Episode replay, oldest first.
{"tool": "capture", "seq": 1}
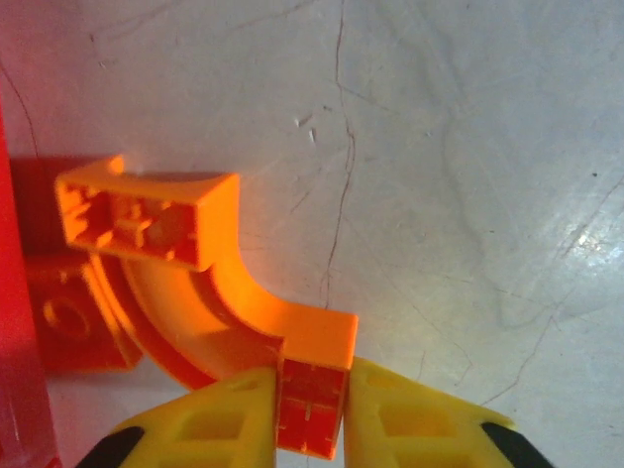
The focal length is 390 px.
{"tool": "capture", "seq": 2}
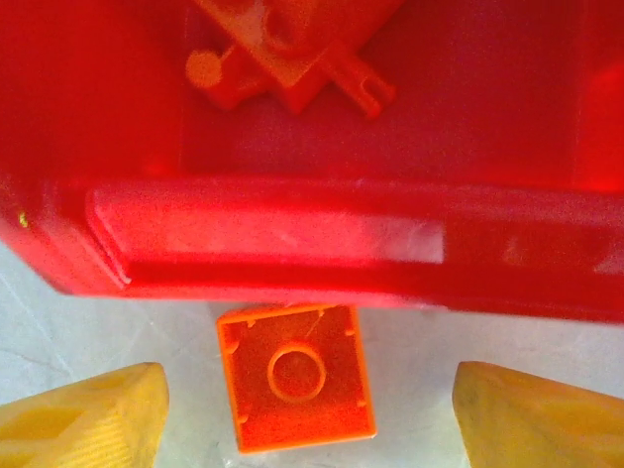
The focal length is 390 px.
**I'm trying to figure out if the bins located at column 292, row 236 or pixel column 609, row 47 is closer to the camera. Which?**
The bins located at column 292, row 236

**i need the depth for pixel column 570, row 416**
0.069 m

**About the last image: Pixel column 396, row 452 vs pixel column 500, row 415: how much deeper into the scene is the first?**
0.026 m

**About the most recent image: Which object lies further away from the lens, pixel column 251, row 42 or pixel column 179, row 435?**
Pixel column 179, row 435

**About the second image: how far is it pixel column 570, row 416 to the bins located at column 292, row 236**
0.059 m

